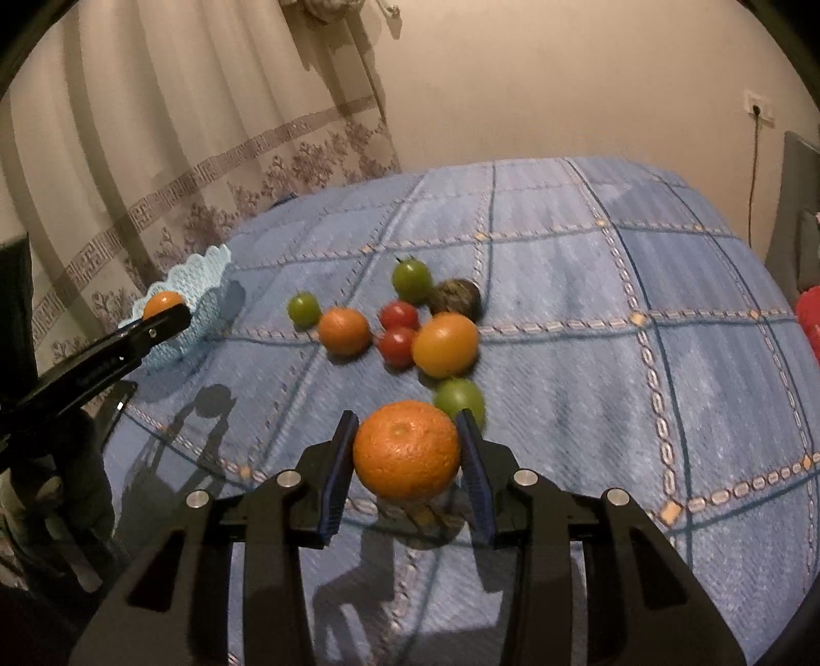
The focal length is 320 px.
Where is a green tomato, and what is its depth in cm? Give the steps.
Pixel: (454, 396)
Opposite edges: (436, 389), (485, 409)
Apparent size = √((485 - 436)² + (409 - 389)²) = 53 px
Physical size ≈ 2.7 cm
Depth = focal length × physical size / apparent size = 320 × 2.7 / 53 = 16.3 cm
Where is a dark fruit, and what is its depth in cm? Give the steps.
Pixel: (456, 294)
Opposite edges: (430, 293), (480, 302)
Apparent size = √((480 - 430)² + (302 - 293)²) = 51 px
Physical size ≈ 3.7 cm
Depth = focal length × physical size / apparent size = 320 × 3.7 / 51 = 23.2 cm
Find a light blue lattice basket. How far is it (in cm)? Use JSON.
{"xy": [200, 281], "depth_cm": 38.4}
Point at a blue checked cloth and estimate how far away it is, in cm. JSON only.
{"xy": [647, 359], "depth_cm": 15.3}
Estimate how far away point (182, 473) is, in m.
0.192
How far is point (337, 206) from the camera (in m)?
0.468
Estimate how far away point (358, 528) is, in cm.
14.4
